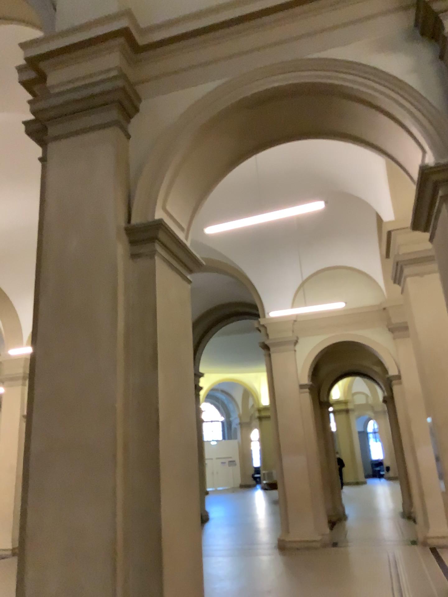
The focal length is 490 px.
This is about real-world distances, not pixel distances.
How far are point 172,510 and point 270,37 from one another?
3.16m

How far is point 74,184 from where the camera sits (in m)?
3.31

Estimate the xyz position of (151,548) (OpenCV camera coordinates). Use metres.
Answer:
(-0.38, 1.36, 2.59)

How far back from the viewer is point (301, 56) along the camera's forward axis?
3326mm

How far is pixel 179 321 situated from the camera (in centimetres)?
329

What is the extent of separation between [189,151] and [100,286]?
3.94 ft

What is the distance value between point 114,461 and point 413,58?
3.01 metres

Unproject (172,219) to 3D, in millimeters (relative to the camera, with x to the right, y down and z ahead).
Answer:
(-359, -521, 3486)

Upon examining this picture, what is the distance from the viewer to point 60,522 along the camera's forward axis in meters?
2.63

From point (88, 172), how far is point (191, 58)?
114cm

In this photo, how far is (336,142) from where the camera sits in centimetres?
370

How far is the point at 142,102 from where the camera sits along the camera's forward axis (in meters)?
3.59

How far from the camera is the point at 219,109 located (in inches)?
132

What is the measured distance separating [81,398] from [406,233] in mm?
2434

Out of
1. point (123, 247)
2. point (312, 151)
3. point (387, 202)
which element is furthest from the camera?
point (312, 151)

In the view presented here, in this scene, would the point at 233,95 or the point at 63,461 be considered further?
the point at 233,95

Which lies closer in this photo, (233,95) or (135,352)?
(135,352)

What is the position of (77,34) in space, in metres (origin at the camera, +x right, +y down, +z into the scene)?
(-1.06, -1.86, 3.53)

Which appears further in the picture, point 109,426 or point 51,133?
point 51,133

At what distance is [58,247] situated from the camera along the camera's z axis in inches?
126

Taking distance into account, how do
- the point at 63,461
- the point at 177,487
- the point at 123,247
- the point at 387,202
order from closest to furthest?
the point at 63,461 < the point at 177,487 < the point at 123,247 < the point at 387,202

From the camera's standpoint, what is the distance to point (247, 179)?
4086mm

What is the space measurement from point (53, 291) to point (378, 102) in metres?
2.36
